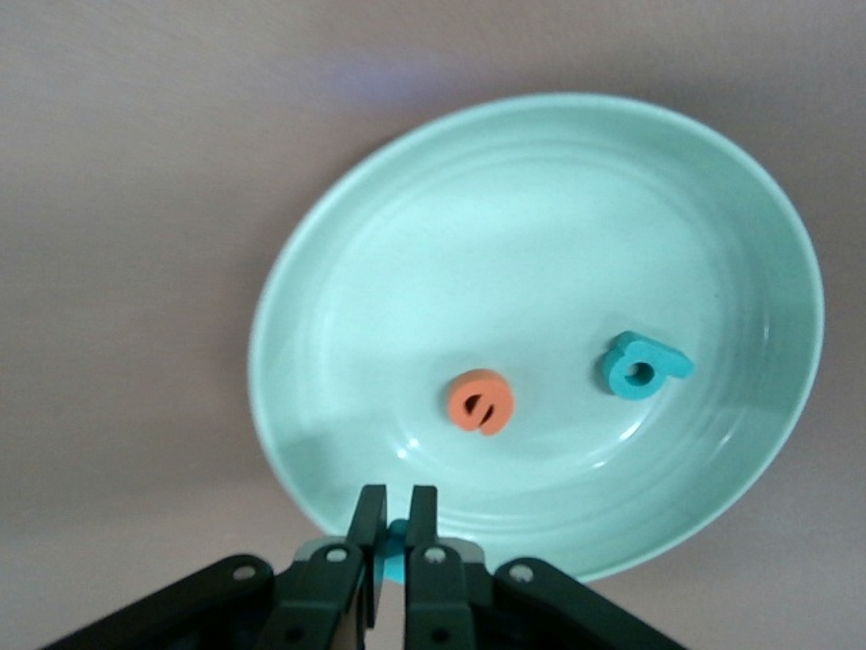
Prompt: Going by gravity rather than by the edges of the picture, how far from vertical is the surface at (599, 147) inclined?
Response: 61°

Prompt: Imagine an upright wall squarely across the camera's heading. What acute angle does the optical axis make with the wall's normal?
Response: 64°

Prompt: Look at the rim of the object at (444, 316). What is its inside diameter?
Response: 7.2 in

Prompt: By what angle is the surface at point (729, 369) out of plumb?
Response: 66°

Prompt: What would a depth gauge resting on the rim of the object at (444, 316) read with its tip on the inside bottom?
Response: 0.9 in

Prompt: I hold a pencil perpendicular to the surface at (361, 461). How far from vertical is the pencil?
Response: 17°

